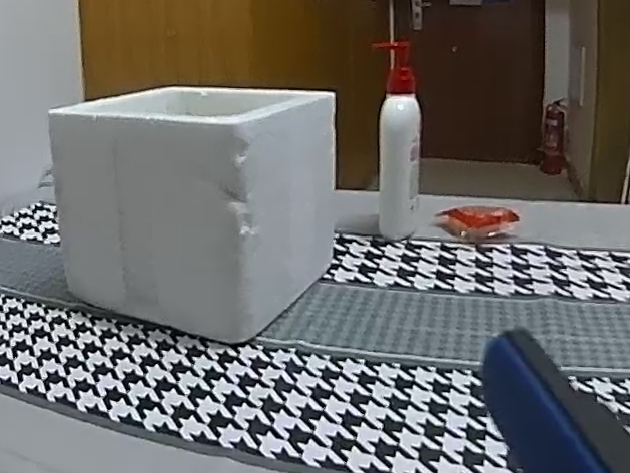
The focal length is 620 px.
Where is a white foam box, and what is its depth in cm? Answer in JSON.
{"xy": [193, 198], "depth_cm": 41.4}
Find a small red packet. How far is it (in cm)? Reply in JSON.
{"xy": [466, 221], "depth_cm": 59.7}
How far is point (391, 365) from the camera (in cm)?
38.7
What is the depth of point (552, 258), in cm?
52.6
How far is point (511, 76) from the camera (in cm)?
370.7
